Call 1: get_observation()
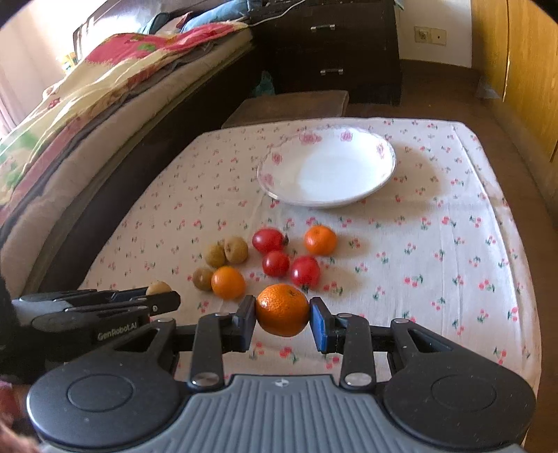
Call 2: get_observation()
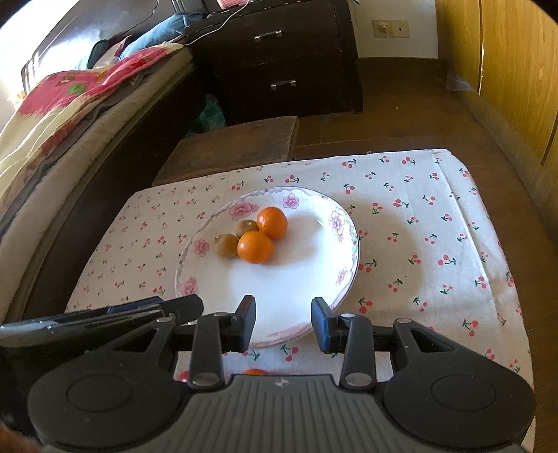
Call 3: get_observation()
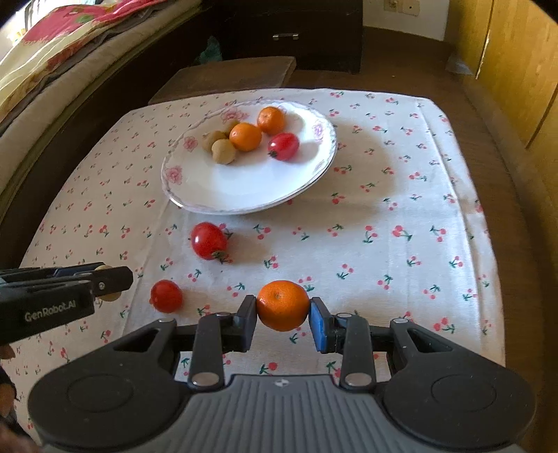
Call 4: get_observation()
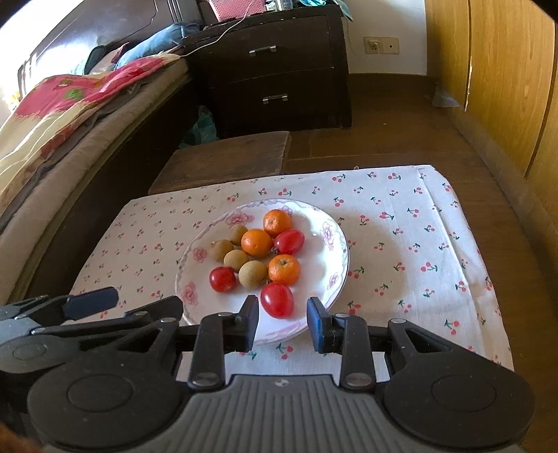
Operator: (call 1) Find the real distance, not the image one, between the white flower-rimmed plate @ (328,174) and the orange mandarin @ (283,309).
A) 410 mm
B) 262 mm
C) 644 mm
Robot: B
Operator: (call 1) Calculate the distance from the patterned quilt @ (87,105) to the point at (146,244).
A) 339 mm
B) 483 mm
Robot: A
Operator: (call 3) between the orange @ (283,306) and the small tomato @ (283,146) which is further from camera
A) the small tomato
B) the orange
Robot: A
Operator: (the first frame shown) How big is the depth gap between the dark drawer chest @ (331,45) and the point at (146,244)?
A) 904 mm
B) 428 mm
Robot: B
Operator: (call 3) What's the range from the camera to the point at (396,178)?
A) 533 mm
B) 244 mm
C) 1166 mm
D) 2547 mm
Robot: B
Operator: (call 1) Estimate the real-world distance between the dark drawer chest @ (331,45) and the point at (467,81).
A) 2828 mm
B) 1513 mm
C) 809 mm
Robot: C
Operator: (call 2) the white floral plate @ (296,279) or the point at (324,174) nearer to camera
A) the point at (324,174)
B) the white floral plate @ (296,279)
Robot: B
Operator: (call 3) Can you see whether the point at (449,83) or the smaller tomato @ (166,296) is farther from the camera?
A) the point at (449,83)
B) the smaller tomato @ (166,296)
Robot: A
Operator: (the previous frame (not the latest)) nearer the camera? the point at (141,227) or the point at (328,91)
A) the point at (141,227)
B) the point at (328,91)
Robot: A
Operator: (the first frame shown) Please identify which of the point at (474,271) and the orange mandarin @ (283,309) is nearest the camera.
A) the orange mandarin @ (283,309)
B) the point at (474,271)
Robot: A
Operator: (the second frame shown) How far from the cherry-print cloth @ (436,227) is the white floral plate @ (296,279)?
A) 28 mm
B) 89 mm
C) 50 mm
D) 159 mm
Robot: D
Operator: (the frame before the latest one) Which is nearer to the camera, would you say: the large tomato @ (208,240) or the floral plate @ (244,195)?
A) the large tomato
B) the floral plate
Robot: A
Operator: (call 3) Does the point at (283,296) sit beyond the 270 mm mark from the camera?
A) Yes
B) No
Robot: B
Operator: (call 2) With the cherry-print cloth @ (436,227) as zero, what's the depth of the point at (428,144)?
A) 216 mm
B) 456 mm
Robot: B
